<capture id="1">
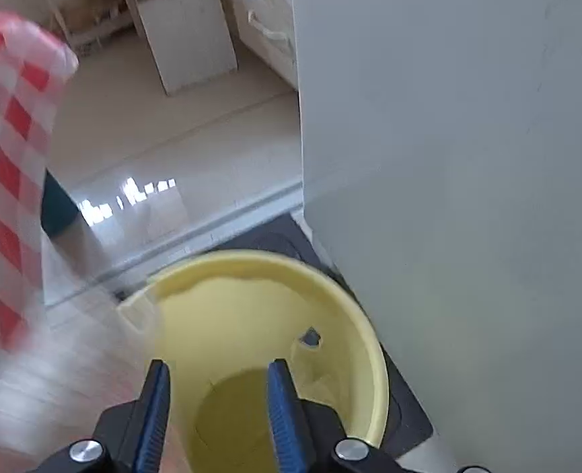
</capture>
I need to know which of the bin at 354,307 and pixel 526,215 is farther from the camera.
bin at 354,307

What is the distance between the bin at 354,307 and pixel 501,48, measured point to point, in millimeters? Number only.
198

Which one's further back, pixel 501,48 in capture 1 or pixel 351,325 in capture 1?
pixel 351,325 in capture 1

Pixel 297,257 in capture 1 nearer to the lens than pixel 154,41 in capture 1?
Yes.

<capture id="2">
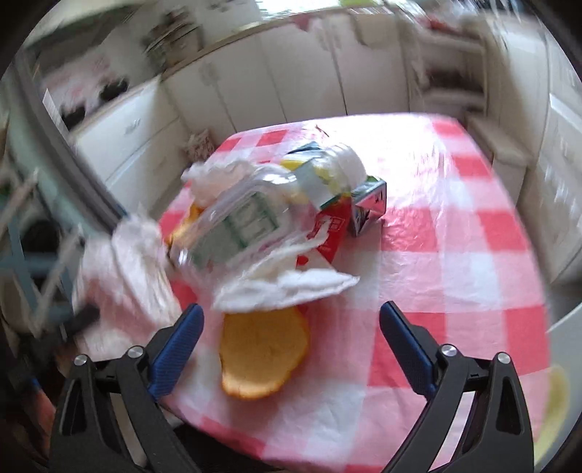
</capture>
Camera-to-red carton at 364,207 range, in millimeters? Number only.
187

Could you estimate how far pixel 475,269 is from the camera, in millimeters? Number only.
142

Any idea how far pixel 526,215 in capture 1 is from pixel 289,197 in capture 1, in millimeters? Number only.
516

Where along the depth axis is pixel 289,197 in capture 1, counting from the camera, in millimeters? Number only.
690

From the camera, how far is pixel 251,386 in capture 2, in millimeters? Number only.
117

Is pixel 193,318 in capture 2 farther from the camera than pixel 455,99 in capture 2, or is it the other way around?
pixel 455,99 in capture 2

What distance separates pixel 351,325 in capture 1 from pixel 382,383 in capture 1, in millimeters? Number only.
49

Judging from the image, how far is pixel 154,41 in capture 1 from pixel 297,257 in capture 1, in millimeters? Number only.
539

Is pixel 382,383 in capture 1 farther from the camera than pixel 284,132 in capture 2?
No.

